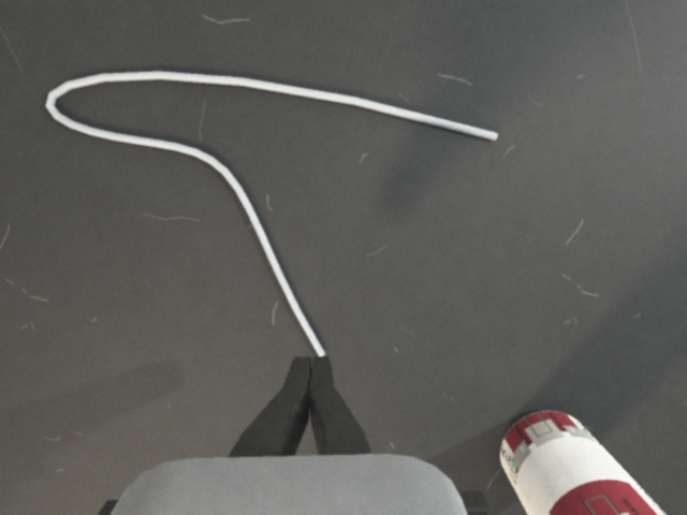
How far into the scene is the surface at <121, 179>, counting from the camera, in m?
Maybe 0.215 m.
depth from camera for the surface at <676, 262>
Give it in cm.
About 22.6 cm from the camera.
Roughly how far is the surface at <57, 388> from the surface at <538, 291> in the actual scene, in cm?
Approximately 28.1 cm.
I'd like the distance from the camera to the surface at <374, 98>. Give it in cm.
I'd say 20.7 cm.
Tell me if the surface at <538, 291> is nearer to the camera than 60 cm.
yes
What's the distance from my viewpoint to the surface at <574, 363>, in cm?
Close to 23.9 cm.
